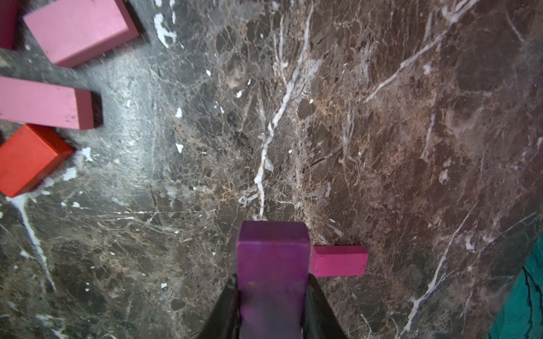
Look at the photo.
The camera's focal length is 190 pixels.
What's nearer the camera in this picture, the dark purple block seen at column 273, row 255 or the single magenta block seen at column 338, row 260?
The dark purple block

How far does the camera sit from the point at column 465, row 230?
23.6 centimeters

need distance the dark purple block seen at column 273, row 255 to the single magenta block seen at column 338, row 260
16.3 centimeters

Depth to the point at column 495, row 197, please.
22.6 centimeters

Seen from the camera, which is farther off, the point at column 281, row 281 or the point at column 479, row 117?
The point at column 479, row 117

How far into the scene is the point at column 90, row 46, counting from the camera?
13.4 centimeters

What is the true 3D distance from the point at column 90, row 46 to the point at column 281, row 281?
19.0 centimeters

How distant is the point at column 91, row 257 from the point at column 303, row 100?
25.9 centimeters

